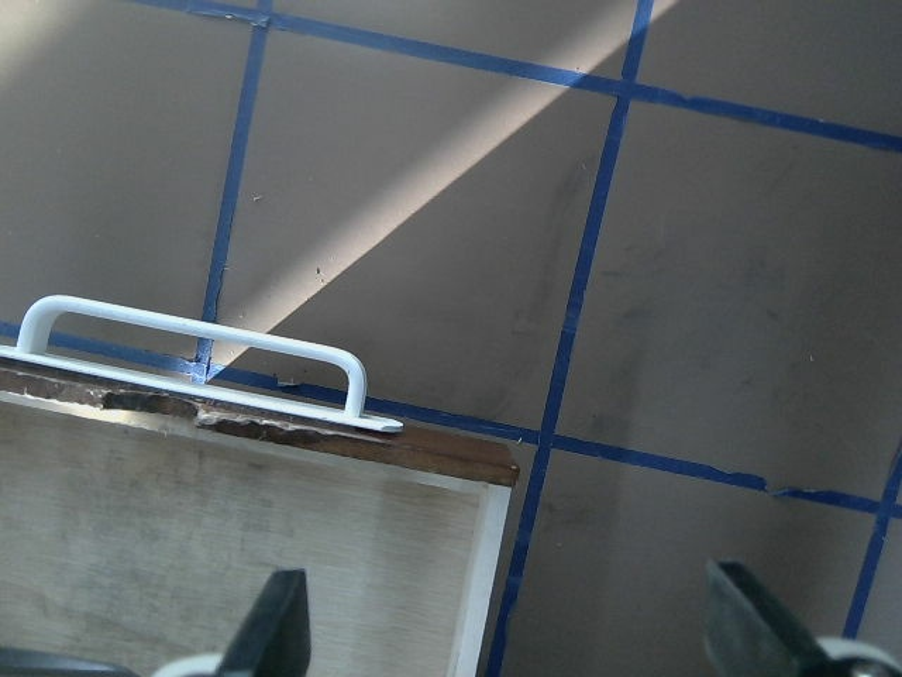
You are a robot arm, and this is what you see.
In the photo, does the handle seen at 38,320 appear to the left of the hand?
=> yes
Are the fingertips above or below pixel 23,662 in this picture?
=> The fingertips appear above pixel 23,662 in the picture.
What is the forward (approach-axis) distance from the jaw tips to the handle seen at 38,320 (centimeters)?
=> Around 14.8 cm forward.
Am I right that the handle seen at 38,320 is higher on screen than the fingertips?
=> Yes.
